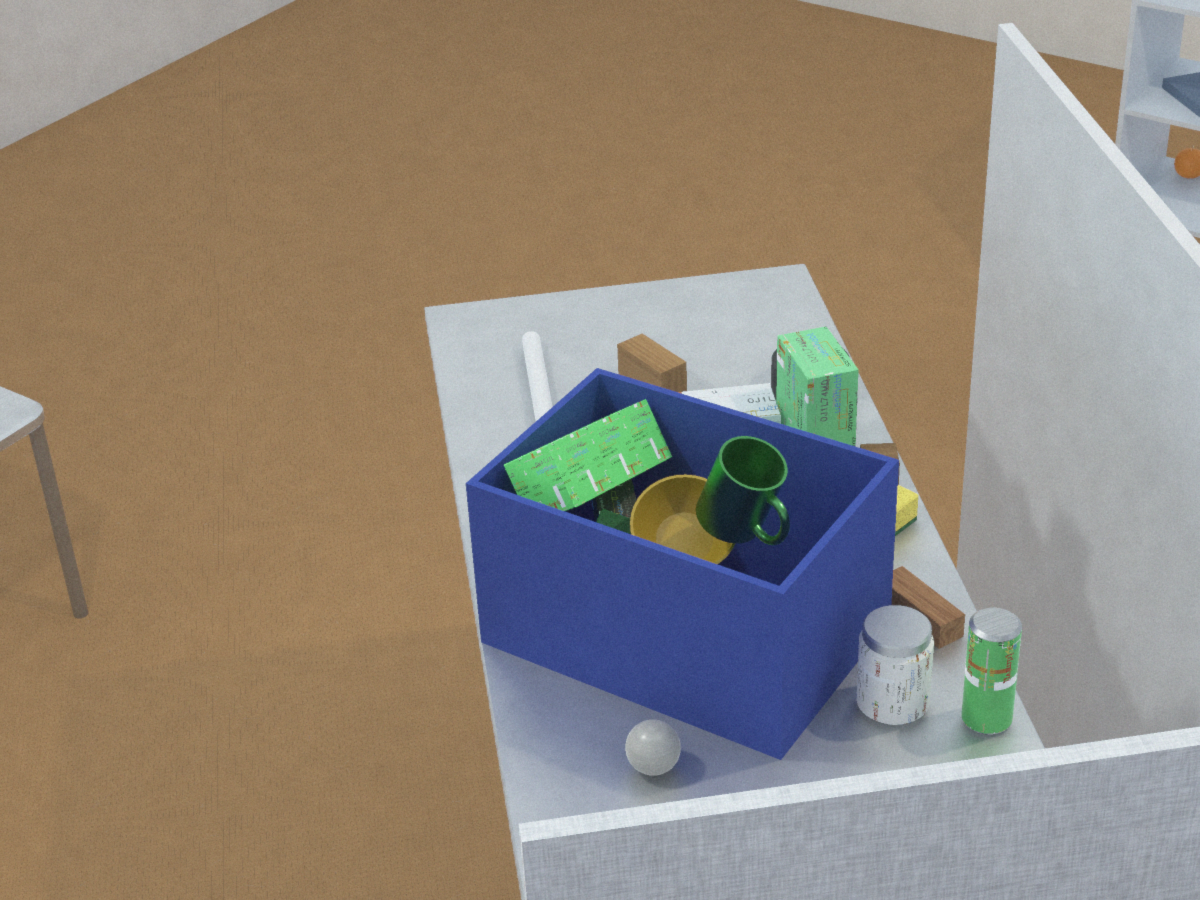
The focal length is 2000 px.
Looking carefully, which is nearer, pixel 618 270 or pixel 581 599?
pixel 581 599

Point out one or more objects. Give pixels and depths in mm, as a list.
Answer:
- can (991,670): 2029 mm
- block (930,605): 2208 mm

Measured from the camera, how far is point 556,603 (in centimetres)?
213.3

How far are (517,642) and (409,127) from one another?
135.30 inches

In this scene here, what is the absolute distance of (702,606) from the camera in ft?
6.598

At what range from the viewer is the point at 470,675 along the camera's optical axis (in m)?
3.565

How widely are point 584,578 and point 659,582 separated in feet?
0.319

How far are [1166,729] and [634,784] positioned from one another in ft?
2.560

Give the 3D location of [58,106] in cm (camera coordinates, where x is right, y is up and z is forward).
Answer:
(-150.6, 95.6, 555.3)

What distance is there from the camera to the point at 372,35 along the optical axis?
234.95 inches

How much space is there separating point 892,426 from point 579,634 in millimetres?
2128

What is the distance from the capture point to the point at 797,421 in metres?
2.426

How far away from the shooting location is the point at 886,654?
6.714 feet

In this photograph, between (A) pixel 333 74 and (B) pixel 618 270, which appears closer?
(B) pixel 618 270

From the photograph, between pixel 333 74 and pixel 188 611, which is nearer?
pixel 188 611

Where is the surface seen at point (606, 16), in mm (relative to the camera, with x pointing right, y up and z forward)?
(20, 1306, 6014)

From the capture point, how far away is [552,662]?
218.8 centimetres

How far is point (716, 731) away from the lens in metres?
2.097
